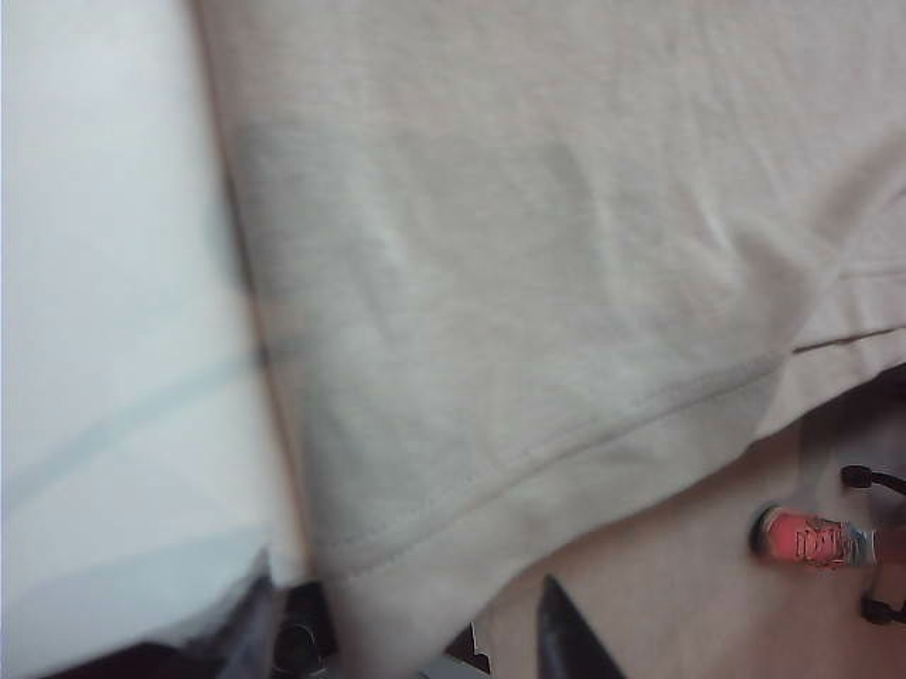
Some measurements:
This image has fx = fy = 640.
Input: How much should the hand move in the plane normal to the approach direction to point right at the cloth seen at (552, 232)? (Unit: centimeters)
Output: 2.8 cm right / 3.1 cm up.
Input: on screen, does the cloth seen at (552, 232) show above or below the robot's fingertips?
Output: Above.
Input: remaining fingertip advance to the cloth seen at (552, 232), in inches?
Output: 2.9 in.
